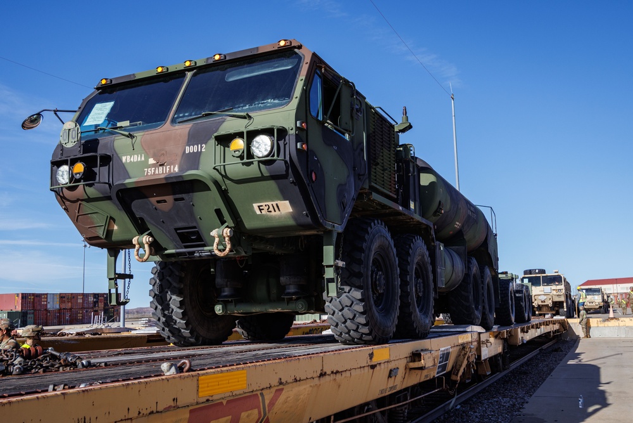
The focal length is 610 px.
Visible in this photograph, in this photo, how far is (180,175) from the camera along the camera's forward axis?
5.05 metres

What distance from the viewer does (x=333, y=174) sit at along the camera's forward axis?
5.57 metres

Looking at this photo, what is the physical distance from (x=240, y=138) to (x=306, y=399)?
85.6 inches

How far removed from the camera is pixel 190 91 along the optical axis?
5820 mm

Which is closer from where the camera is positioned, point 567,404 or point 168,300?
point 168,300

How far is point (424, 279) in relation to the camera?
26.0 feet

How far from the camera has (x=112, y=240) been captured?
5.79 m

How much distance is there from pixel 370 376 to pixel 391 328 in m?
1.39

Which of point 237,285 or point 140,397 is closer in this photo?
point 140,397

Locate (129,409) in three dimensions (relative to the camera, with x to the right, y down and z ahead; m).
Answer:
(-0.78, 0.83, 2.56)

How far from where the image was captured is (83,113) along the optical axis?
6074mm

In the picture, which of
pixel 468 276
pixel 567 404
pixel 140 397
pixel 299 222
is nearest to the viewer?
pixel 140 397

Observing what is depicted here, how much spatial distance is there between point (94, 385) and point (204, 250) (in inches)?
116

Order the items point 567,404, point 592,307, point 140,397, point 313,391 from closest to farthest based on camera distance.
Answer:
point 140,397 < point 313,391 < point 567,404 < point 592,307

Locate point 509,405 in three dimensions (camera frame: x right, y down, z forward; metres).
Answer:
(2.68, 2.69, 8.48)

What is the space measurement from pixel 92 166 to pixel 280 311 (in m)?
2.31

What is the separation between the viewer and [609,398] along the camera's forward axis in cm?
859

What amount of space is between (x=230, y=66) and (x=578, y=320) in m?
18.6

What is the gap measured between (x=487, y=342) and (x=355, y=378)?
472cm

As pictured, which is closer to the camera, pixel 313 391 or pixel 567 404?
pixel 313 391

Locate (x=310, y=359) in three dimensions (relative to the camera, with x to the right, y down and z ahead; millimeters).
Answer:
(-39, 955, 3939)

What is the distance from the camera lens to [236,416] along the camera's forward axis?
317 centimetres

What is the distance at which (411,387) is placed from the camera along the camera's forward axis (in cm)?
687
